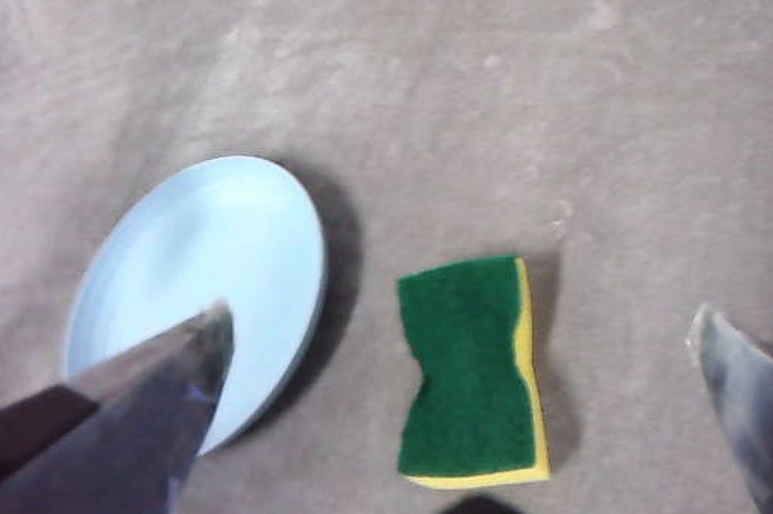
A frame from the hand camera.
to reach the blue plate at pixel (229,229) do the jaws go right? Reply YES or NO. NO
what correction lines the end effector up with the sponge? horizontal and vertical
(in mm) Leave out the unit. Count right and down as positive. 3, 133
Along the approach direction, how far is the sponge past the fingertips in mm? Leave out the unit. 131
By how much should the gripper move forward to bring its tips level with the blue plate in mm? Leave out the unit. 304
